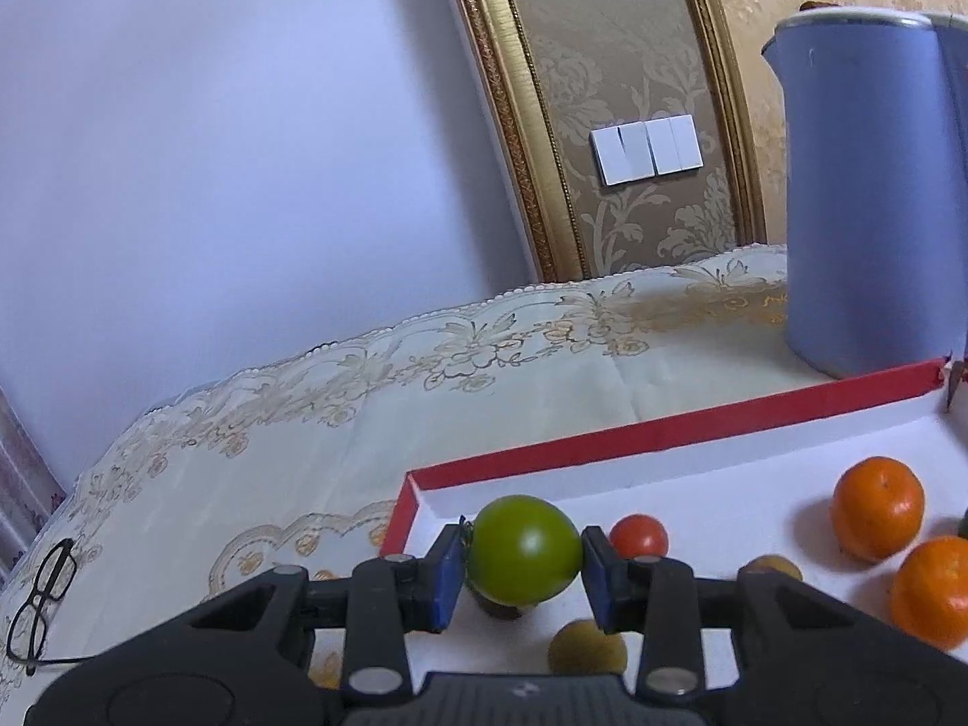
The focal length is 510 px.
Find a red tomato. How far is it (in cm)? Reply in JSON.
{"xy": [638, 533], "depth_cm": 19.9}
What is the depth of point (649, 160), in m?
0.69
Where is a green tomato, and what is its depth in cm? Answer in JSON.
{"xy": [525, 552], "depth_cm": 13.5}
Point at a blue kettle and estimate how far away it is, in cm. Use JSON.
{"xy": [895, 279], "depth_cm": 22.5}
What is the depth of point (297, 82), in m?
0.62
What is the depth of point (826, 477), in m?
0.22
